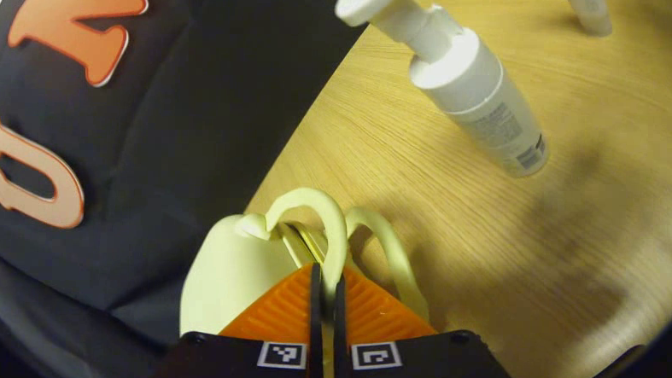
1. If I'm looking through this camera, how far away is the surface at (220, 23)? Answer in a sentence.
The depth at the surface at (220, 23) is 34.5 cm.
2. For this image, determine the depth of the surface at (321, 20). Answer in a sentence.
The depth at the surface at (321, 20) is 42.1 cm.
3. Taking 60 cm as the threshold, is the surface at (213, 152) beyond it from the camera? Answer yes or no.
No.
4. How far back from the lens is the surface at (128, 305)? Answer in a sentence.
The range from the camera to the surface at (128, 305) is 52.1 cm.
